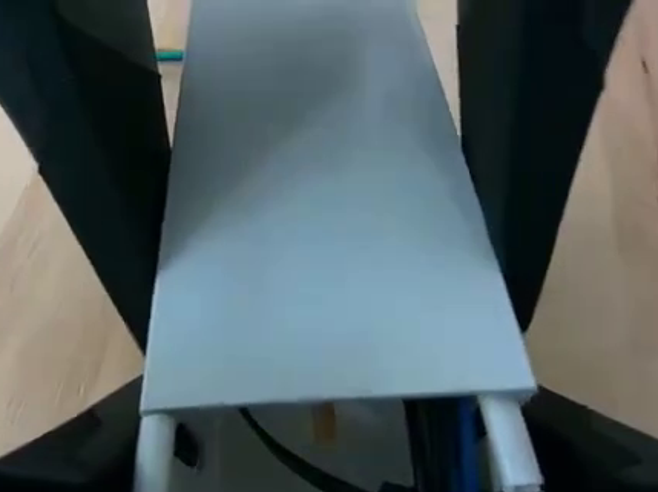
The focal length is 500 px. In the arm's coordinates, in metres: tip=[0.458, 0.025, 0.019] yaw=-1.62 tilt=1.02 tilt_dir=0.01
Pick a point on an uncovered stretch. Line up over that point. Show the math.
Uncovered stretch: at (442, 459)
Going straight down, the gripper lands at: (323, 367)
Error right in the picture ≈ 0.018 m
Error up in the picture ≈ -0.025 m
Picture right, in the arm's axes = (cos(yaw), sin(yaw)) = (cos(-1.62), sin(-1.62)) = (-0.049, -0.999)
Picture up, in the arm's axes = (-sin(yaw), cos(yaw)) = (0.999, -0.049)
Move = error right × picture right + error up × picture up = 0.018 × (-0.049, -0.999) + (-0.025) × (0.999, -0.049) = (-0.026, -0.017) m
Goal = tip + move = (0.458, 0.025) + (-0.026, -0.017) = (0.432, 0.008) m
Length of the move = √((-0.026)² + (-0.017)²) = 0.031 m
Lined up already (within 0.02 m)? 0.031 ≥ 0.02, so no
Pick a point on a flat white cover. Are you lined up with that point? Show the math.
Flat white cover: at (318, 230)
Going straight down, the gripper lands at: (323, 367)
Error right in the picture ≈ 0.001 m
Error up in the picture ≈ 0.004 m
Picture right, in the arm's axes = (cos(yaw), sin(yaw)) = (cos(-1.62), sin(-1.62)) = (-0.049, -0.999)
Picture up, in the arm's axes = (-sin(yaw), cos(yaw)) = (0.999, -0.049)
Move = error right × picture right + error up × picture up = 0.001 × (-0.049, -0.999) + 0.004 × (0.999, -0.049) = (0.004, -0.001) m
Goal = tip + move = (0.458, 0.025) + (0.004, -0.001) = (0.462, 0.024) m
Length of the move = √(0.004² + (-0.001)²) = 0.004 m
Lined up (within 0.02 m)? 0.004 < 0.02, so yes
